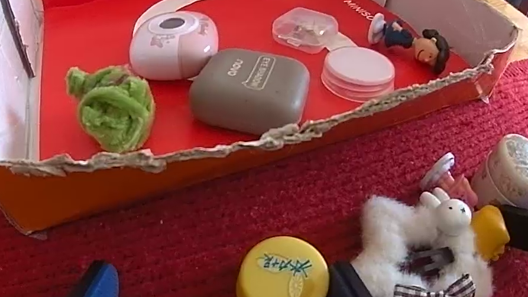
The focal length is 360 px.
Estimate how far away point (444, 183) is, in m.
0.132
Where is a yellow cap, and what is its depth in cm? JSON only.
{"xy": [284, 275], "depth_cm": 11.1}
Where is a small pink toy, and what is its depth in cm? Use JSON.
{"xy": [438, 177], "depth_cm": 13.3}
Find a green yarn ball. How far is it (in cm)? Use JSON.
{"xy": [116, 102], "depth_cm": 12.9}
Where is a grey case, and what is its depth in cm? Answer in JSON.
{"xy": [248, 91], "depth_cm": 14.5}
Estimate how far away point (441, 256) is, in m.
0.112
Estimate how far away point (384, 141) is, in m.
0.164
